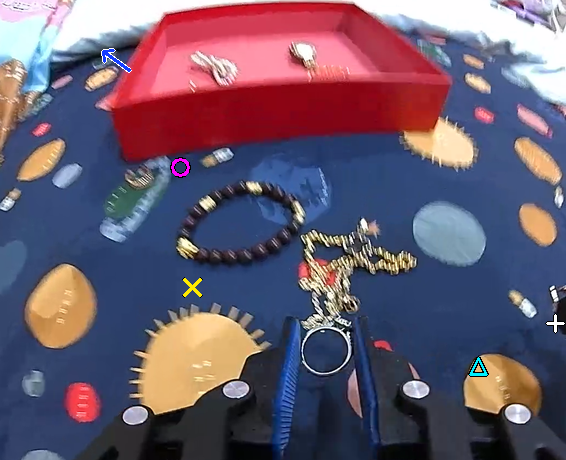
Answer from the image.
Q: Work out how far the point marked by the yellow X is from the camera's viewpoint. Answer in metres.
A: Around 0.168 m.
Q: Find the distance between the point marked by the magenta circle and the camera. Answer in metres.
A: Estimated at 0.222 m.
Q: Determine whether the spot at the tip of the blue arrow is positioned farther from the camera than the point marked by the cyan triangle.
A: Yes
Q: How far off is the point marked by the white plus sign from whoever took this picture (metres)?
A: Somewhere near 0.146 m.
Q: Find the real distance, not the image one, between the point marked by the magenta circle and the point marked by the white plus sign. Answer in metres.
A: Around 0.264 m.
